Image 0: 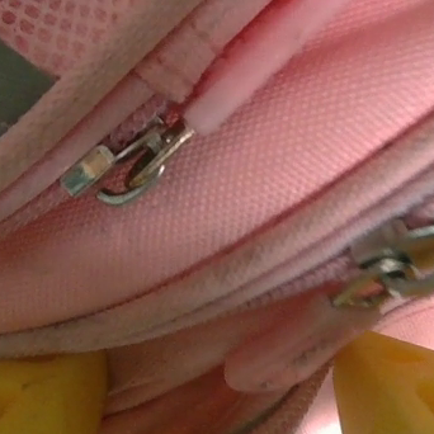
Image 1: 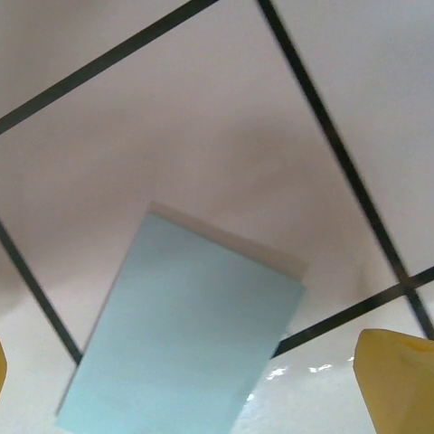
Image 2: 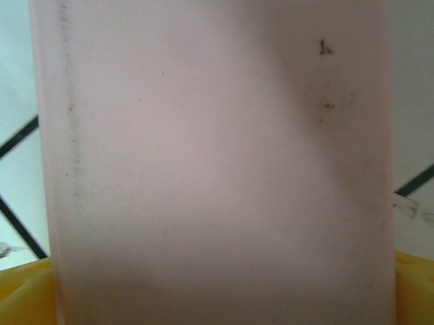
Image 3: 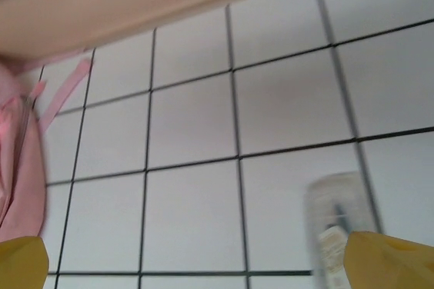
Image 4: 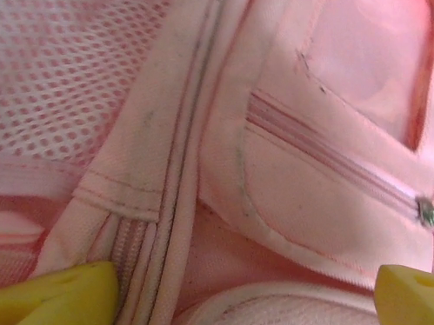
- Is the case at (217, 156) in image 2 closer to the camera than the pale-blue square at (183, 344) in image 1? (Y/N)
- Y.
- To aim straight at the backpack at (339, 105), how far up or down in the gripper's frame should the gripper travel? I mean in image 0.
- 5.0cm up.
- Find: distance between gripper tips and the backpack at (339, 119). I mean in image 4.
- Roughly 6.4cm.
